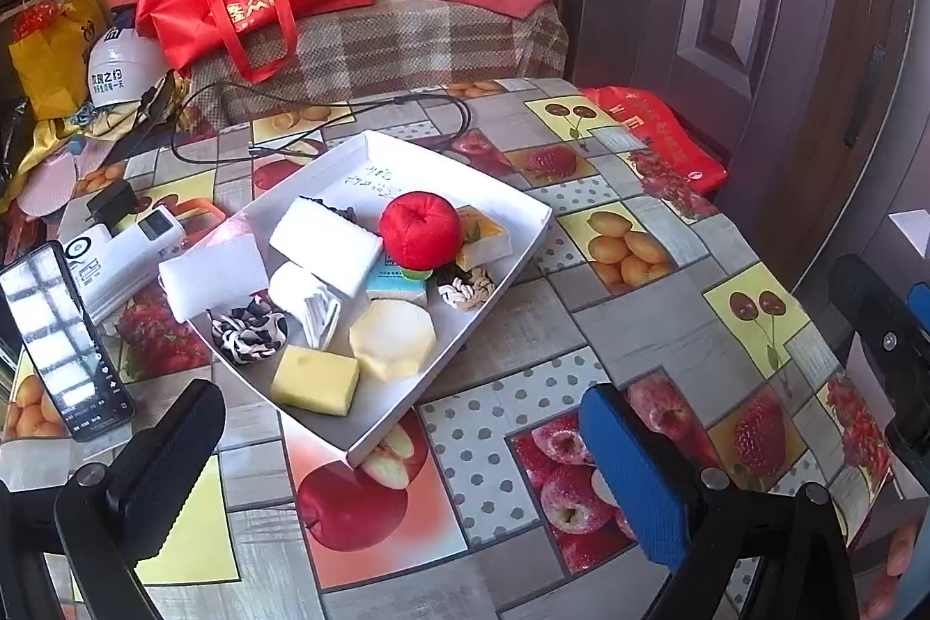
Q: Moving the phone away from the photo's centre by pulling: which side is the puller on, left or right?
A: Left.
Q: Counting sideways only, which of the teal-topped sponge at pixel (397,283) or the phone sits farther from the left side of the frame?
A: The teal-topped sponge.
Q: If the left and right halves of the photo were swapped, would the white power bank end up in the right half?
A: Yes.
Q: Is the folded white cloth at pixel (306,300) neither left of the centre nor in the exact middle of the photo?
A: No.
Q: After mirroring the image left-to-right, is the white power bank on the right or left side?
A: Right.
Q: If the red plush apple should be pushed toward the black-and-white scrunchie at pixel (249,335), do the fingers go on its right or left side in the camera image?
A: Right.
